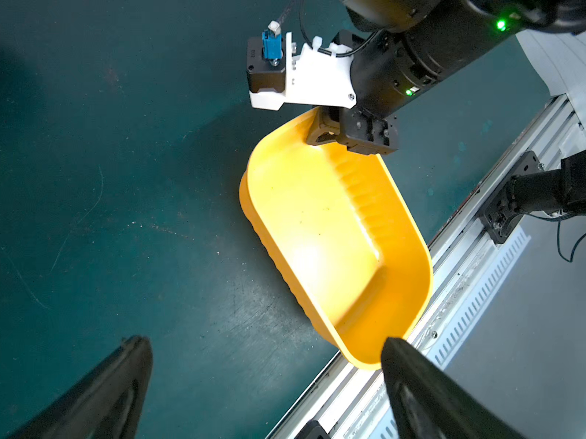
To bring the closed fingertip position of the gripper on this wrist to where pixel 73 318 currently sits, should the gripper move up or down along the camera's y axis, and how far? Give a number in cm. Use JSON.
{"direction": "down", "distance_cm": 4.4}

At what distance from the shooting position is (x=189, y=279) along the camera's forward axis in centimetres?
26.9

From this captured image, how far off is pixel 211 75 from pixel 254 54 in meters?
0.129

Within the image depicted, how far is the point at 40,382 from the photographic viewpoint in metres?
0.210

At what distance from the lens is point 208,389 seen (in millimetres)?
270

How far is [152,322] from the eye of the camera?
0.251 metres

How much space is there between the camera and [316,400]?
0.322m

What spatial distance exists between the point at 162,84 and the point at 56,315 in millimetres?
253

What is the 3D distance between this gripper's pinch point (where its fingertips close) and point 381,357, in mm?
47

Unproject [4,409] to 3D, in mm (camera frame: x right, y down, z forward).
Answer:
(-260, 161, 199)

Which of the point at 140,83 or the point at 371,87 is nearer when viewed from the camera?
the point at 371,87

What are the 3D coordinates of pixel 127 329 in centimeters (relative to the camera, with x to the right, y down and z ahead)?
(-17.3, 10.7, 24.1)

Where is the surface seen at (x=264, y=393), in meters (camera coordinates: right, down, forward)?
(-0.036, 0.193, 0.295)

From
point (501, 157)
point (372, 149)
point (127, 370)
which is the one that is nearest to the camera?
point (127, 370)

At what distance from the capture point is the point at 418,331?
0.389 metres

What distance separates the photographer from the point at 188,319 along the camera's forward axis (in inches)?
10.48

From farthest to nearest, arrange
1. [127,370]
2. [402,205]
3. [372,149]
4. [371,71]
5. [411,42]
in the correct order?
1. [402,205]
2. [372,149]
3. [371,71]
4. [411,42]
5. [127,370]

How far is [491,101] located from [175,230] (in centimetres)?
59.6

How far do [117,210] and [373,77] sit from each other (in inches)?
10.79

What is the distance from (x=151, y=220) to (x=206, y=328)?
12.9 cm

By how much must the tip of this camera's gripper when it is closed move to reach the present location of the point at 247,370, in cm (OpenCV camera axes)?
(-4.5, 11.7, 19.2)

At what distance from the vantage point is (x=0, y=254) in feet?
0.665

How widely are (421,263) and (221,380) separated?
10.39 inches

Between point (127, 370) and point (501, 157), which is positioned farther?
point (501, 157)

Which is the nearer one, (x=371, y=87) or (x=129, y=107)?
(x=371, y=87)

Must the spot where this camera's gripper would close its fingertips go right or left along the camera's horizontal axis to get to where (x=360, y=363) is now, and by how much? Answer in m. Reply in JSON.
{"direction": "right", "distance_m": 0.076}

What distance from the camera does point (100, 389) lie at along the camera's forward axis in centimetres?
6.5
